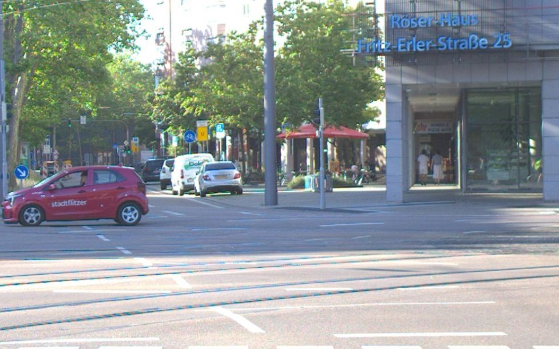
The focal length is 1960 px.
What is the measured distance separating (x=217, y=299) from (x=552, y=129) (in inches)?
1983

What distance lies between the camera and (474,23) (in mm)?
62744

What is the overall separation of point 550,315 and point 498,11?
149 feet

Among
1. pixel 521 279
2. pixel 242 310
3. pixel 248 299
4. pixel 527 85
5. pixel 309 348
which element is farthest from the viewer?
pixel 527 85

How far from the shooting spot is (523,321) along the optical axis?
1860cm

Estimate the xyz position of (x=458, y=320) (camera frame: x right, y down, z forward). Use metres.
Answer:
(1.69, 1.37, 18.61)

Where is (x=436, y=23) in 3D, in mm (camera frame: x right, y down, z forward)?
(5039, -4792, 63190)

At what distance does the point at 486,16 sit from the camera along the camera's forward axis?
205 feet

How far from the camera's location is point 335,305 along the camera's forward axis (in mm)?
20577

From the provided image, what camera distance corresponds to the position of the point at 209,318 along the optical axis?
19094mm

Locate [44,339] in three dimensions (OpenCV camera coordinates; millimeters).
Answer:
(-2079, 1449, 17239)

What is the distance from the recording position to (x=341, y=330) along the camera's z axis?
17.8 m

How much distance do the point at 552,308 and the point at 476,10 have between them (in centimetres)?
4381

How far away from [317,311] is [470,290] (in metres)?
3.64

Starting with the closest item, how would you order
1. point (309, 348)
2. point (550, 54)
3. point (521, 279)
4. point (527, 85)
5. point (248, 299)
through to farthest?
point (309, 348) → point (248, 299) → point (521, 279) → point (550, 54) → point (527, 85)

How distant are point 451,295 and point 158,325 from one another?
461 centimetres

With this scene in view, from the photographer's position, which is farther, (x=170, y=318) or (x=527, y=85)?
(x=527, y=85)

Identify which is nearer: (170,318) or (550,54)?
(170,318)

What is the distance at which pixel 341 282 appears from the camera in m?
24.6

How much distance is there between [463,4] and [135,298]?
4333cm

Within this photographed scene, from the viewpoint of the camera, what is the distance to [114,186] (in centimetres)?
4776

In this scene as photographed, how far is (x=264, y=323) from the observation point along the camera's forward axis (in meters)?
18.4

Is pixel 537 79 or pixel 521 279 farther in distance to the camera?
pixel 537 79
